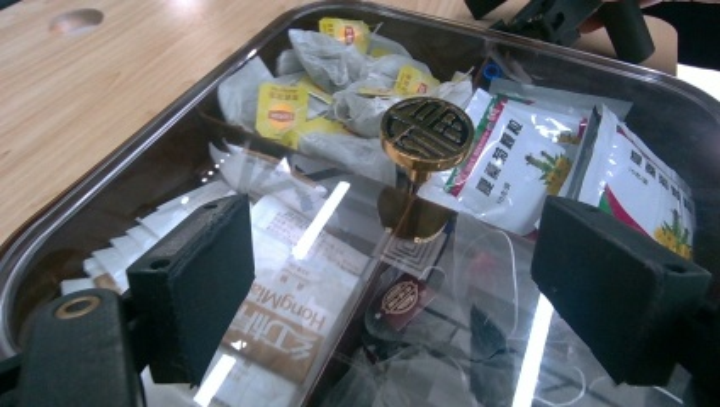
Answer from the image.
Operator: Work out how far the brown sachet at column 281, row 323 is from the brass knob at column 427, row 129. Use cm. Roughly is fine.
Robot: I get 9 cm.
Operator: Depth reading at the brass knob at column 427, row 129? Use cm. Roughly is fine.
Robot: I'd estimate 13 cm.
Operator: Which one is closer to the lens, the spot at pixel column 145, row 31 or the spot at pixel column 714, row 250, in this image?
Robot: The spot at pixel column 714, row 250, by the look of it.
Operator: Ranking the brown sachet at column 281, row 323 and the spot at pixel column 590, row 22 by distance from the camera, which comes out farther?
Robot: The spot at pixel column 590, row 22 is further away.
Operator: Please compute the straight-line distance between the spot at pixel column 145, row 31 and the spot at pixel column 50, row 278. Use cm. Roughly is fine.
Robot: I'd say 28 cm.
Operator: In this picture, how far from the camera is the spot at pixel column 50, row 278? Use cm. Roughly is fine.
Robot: About 15 cm.
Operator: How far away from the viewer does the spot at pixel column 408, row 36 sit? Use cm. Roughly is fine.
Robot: I'd say 24 cm.
